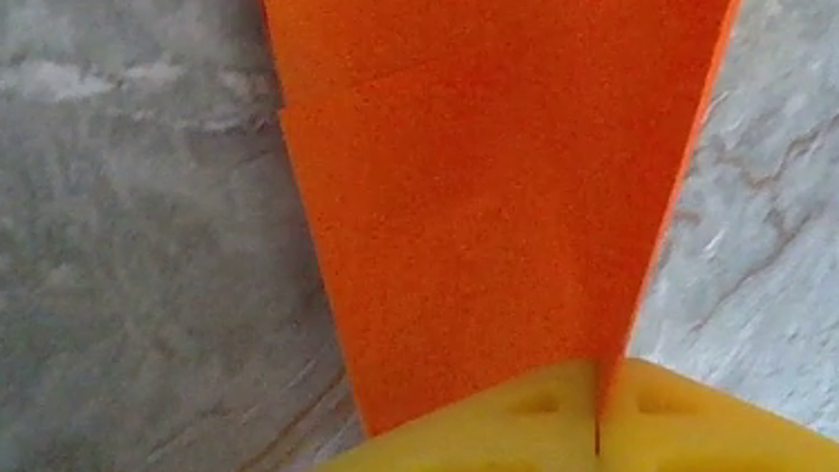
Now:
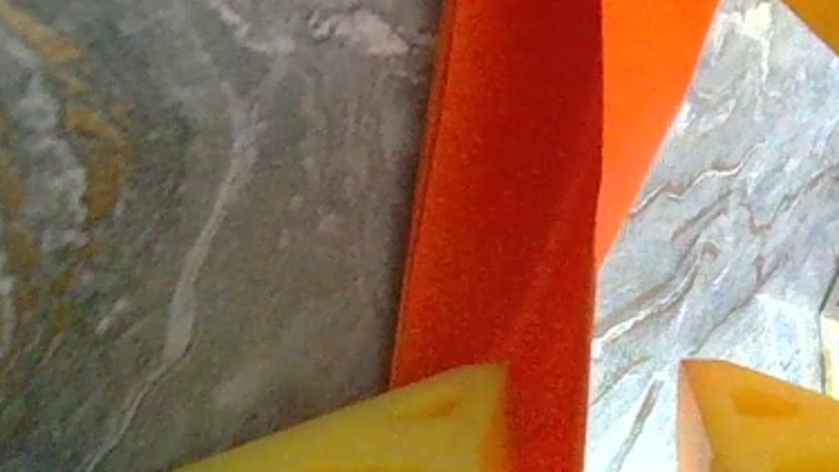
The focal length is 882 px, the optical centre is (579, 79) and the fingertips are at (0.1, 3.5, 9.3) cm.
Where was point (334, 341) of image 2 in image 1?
[112, 392]
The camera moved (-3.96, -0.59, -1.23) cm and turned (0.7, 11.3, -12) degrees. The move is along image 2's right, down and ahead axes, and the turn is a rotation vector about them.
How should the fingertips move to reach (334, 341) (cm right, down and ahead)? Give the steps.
Same point in image 1: (112, 392)
Lens distortion: small
Corrected for the turn = (112, 392) rotated by (-0.7, -11.3, 12) degrees = (-211, 312)
Shift in x = -211 - 334 = -545 px
Pixels from centre = -211 - 579 = -790 px
Depth = (focal length * move right - pixels from centre * move ahead) / shift = (882 * (-3.96) - (-790) * (-1.23)) / (-545) = (-3492.72 - 971.7) / (-545) = -4464.42 / (-545) = 8.2 cm
Right of the camera = (x - centre x) * depth / focal length = (334 - 579) * 8.2 / 882 = -2.3 cm
Down from the camera = (y - centre y) * depth / focal length = (341 - 79) * 8.2 / 882 = 2.4 cm
From the fingertips = (right, down, depth) - fingertips = (-2.3, 2.4, 8.2) - (0.1, 3.5, 9.3) = (-2.4, -1.1, -1.1) cm
Would closing now pinch that exact spot? maybe
